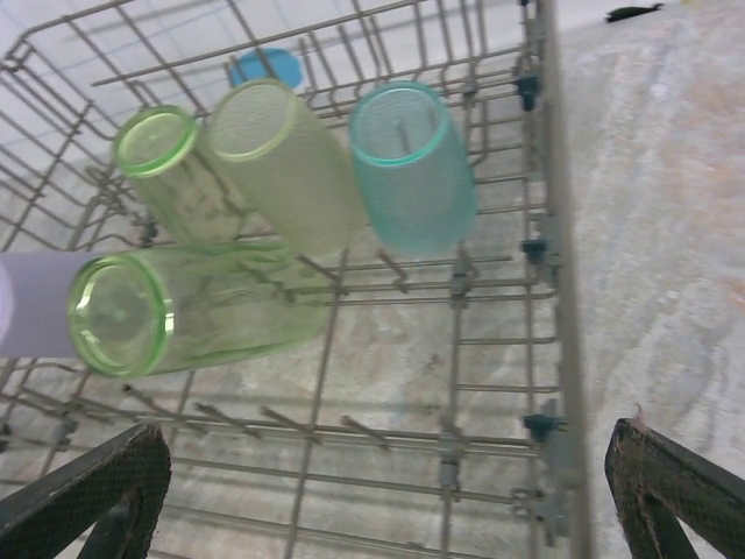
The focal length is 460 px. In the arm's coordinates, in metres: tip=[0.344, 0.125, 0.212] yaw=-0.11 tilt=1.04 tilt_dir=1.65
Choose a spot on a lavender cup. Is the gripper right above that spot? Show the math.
Lavender cup: at (28, 305)
Spot straight below the gripper: (499, 519)
Offset right in the image: about -0.232 m
Offset up in the image: about 0.103 m
Image right, in the arm's axes = (cos(yaw), sin(yaw)) = (cos(-0.11), sin(-0.11)) = (0.994, -0.110)
Image up, in the arm's axes = (-sin(yaw), cos(yaw)) = (0.110, 0.994)
Move = offset right * image right + offset up * image up = -0.232 * (0.994, -0.110) + 0.103 * (0.110, 0.994) = (-0.219, 0.128) m
New position = tip + move = (0.344, 0.125) + (-0.219, 0.128) = (0.125, 0.253) m
Distance to move = sqrt((-0.219)^2 + 0.128^2) = 0.254 m
Lined up (within 0.02 m)? 0.254 >= 0.02, so no
